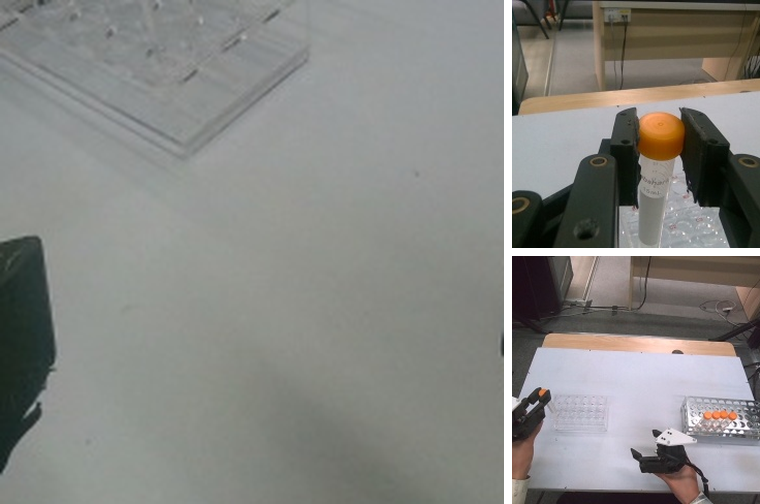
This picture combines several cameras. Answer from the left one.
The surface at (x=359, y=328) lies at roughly 0.171 meters from the camera.
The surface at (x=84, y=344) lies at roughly 0.177 meters from the camera.
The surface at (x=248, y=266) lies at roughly 0.189 meters from the camera.
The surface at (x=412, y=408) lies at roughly 0.154 meters from the camera.
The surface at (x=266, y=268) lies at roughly 0.188 meters from the camera.
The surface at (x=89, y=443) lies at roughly 0.157 meters from the camera.
